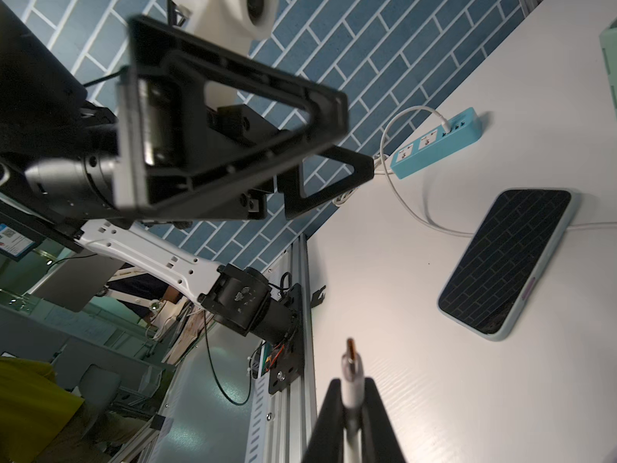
**Question:** Jaw opening for the blue power strip at pixel (438, 143)?
**Answer:** 0.046 m

**Question:** quick check: the blue power strip at pixel (438, 143) or the phone at pixel (484, 294) closer to cam?
**Answer:** the phone

**Question:** In the real world, how long is the phone at pixel (484, 294)?
**Answer:** 0.148 m

